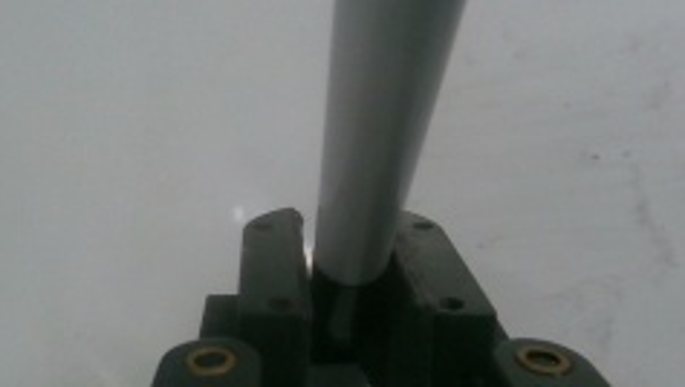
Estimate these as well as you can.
From the lens, the spot at column 59, row 33 is about 7.6 inches away.
Of the spot at column 215, row 44 and the spot at column 388, row 310, the one nearer the lens is the spot at column 388, row 310.
Of the spot at column 21, row 62 and the spot at column 388, row 281, the shallower in depth is the spot at column 388, row 281.
The z-distance from the camera to the spot at column 163, row 382 is 2.6 inches.
